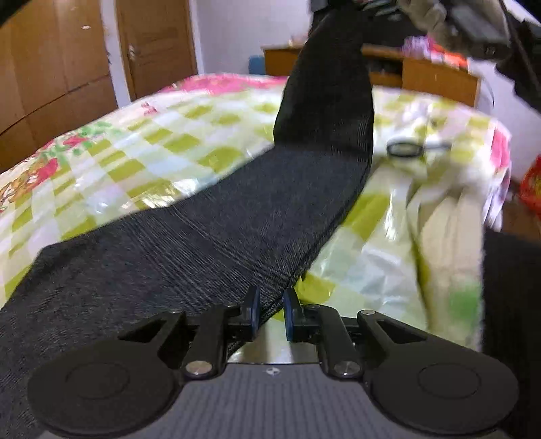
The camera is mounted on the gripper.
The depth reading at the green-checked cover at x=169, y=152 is 38.9 centimetres.
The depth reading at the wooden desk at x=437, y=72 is 75.9 centimetres.
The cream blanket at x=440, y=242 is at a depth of 17.4 centimetres.
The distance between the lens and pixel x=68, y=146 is 57.0 centimetres.
